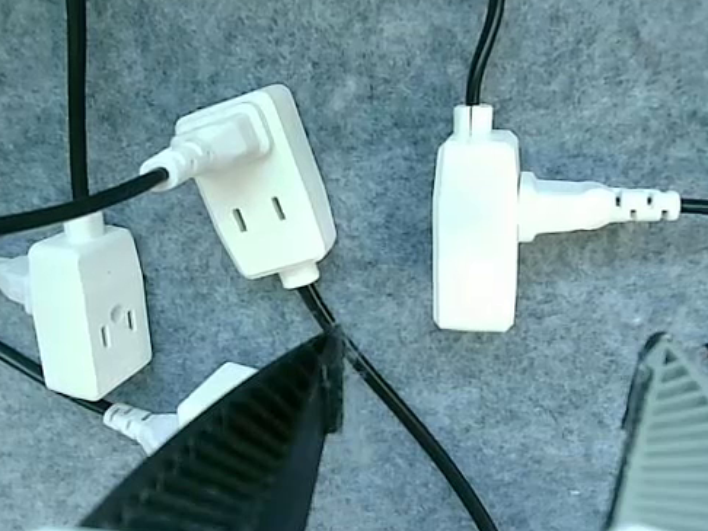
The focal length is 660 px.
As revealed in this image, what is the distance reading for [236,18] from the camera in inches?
7.06

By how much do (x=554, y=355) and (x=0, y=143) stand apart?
7.10 inches

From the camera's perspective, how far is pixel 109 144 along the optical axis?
199 mm

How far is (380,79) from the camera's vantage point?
178 millimetres

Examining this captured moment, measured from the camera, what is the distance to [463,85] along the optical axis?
17.4cm

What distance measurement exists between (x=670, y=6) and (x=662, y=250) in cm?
6.3

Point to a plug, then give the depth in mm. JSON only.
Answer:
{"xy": [595, 201], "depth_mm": 156}

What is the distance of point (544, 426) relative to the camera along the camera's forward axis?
0.204 metres

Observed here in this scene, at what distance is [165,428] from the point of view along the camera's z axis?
8.63 inches

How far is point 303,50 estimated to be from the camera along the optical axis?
0.179 metres

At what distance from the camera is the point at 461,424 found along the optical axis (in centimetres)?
21.0

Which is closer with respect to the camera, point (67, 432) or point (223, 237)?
point (223, 237)

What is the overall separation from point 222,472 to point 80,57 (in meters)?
0.138

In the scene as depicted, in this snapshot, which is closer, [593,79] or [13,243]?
[593,79]

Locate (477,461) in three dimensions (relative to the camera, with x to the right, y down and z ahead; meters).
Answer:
(0.040, 0.064, 0.214)

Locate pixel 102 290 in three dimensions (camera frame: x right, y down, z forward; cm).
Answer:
(-7.2, 0.7, 19.2)

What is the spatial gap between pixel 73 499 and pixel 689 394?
0.229 meters

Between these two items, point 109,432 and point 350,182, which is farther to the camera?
point 109,432
